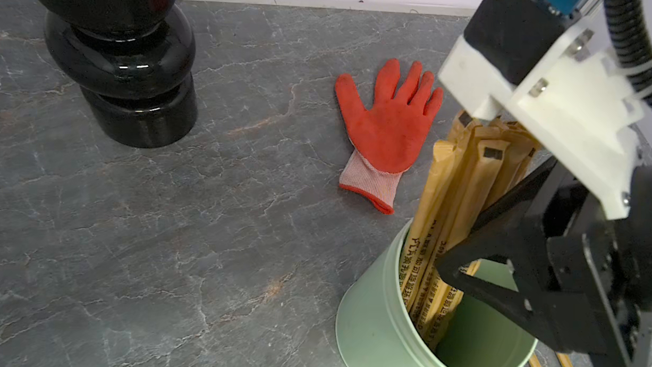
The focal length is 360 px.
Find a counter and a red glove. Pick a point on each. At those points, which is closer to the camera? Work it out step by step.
Counter: at (80, 282), depth ≈ 29.1 cm
Red glove: at (386, 128), depth ≈ 44.7 cm
Compare the depths: 29.1 < 44.7
Answer: counter
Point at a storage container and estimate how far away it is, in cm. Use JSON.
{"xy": [372, 338], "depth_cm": 24.7}
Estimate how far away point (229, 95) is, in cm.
40.9
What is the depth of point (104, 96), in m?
0.302
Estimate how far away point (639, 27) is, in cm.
10.9
